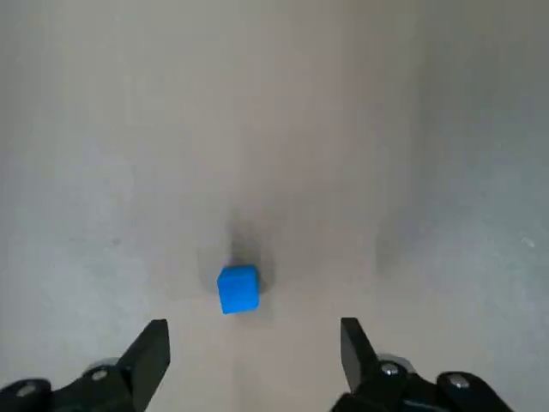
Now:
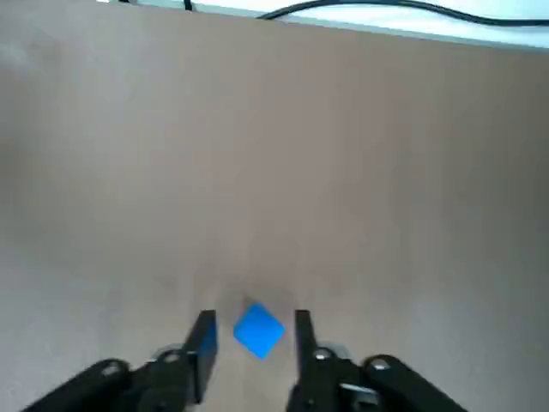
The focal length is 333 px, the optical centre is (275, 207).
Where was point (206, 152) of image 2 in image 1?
out of view
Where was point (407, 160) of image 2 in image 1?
out of view
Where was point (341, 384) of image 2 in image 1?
on the gripper
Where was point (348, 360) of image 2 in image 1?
on the gripper
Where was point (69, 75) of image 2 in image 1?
out of view
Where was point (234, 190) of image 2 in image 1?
out of view
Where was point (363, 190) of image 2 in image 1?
out of view
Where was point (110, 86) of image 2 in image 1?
out of view
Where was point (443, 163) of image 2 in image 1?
out of view
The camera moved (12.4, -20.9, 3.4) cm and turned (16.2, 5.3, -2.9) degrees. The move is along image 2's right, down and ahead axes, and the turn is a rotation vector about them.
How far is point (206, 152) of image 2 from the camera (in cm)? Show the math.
In image 1: out of view, so can't triangulate
Depth by eye ≈ 20.6 cm
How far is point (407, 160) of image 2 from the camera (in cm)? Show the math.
In image 1: out of view, so can't triangulate
Depth by eye ≈ 21.7 cm
